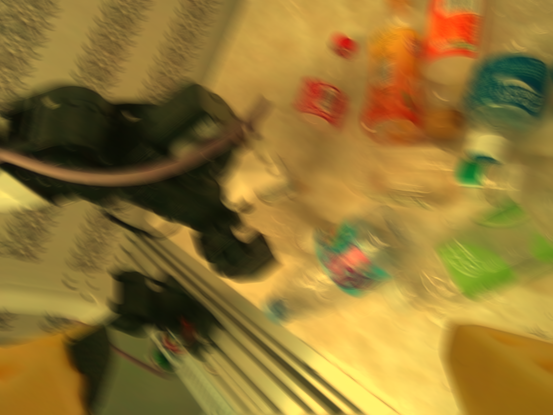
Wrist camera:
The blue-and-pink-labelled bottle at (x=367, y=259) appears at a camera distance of 0.33 m.
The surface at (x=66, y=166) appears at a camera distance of 0.23 m.
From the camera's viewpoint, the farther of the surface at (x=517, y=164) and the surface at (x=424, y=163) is the surface at (x=424, y=163).
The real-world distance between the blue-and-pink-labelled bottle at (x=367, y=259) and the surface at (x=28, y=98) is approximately 0.31 m.
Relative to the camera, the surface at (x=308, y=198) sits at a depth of 0.49 m.
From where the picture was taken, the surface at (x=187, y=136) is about 0.27 m away.
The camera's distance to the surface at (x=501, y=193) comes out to 0.29 m.
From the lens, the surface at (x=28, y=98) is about 0.25 m away.
